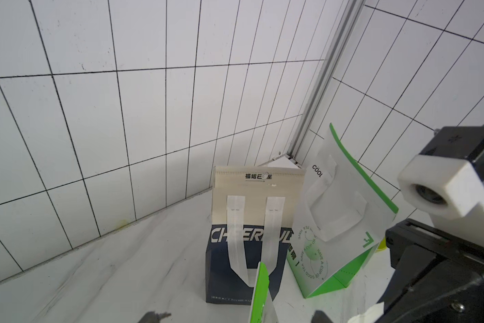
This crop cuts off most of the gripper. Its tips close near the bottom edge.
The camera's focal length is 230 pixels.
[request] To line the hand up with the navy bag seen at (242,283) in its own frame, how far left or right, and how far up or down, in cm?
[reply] In the end effector's frame, pointing the fingers straight at the navy bag seen at (242,283) calls for a shift of 2.1cm to the right and 20.2cm down.
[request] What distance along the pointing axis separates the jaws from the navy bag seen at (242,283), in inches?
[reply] 8.1in from the fingertips.
